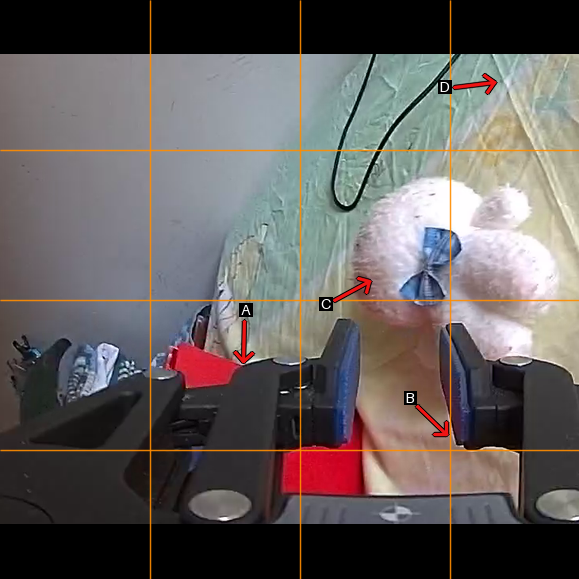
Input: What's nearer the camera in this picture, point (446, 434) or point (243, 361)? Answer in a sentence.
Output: Measured from the camera, the closer of point (446, 434) and point (243, 361) is point (446, 434).
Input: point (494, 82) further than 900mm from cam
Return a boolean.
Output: False
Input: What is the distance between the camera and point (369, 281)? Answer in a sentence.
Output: The depth of point (369, 281) is 303mm.
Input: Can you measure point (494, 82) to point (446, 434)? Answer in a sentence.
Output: The estimated distance from point (446, 434) to point (494, 82) is 234mm.
